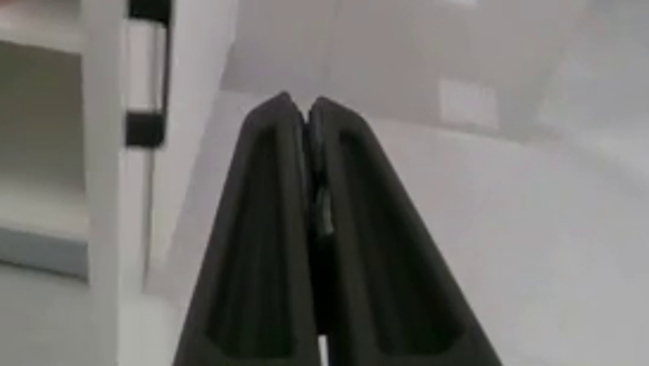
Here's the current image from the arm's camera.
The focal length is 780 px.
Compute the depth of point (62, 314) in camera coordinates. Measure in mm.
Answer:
About 991 millimeters
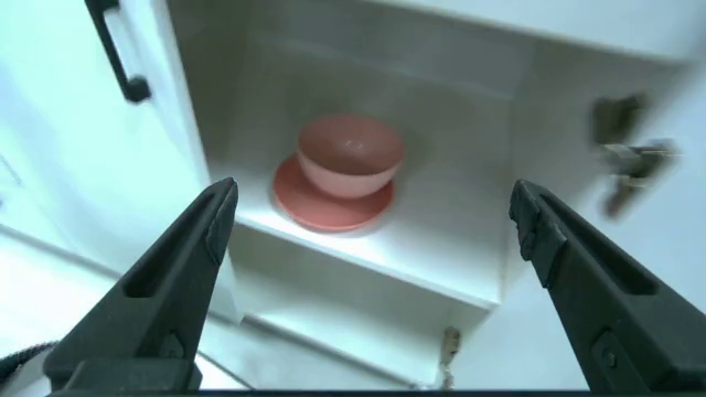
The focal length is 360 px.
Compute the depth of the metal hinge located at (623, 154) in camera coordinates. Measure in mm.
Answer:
About 234 millimeters
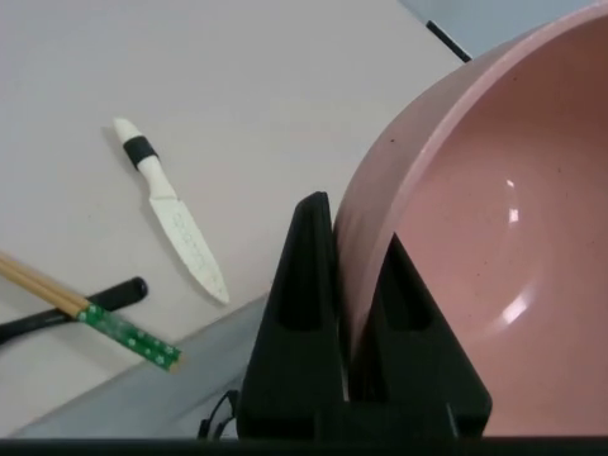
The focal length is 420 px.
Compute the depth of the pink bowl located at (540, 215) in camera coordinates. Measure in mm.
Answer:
About 159 millimeters
